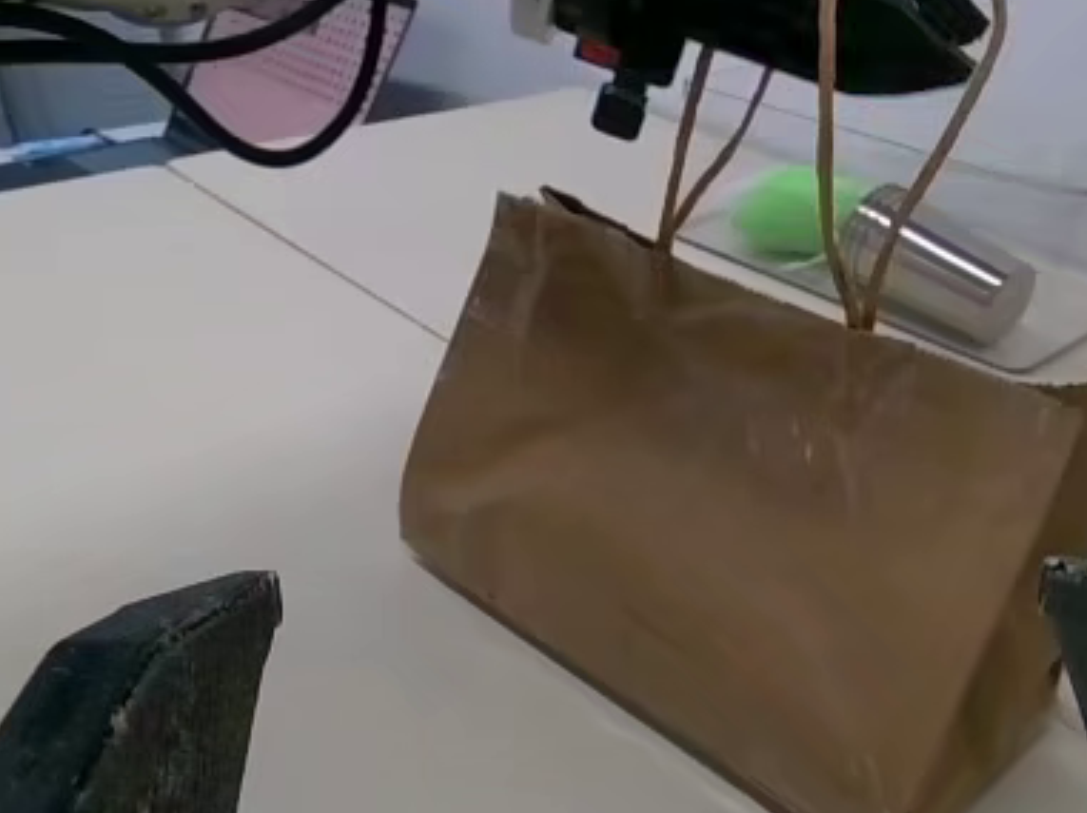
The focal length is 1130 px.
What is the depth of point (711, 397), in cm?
30.8
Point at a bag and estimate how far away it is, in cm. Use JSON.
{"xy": [746, 503], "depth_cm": 30.1}
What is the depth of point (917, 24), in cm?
28.4
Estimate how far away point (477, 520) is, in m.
0.36
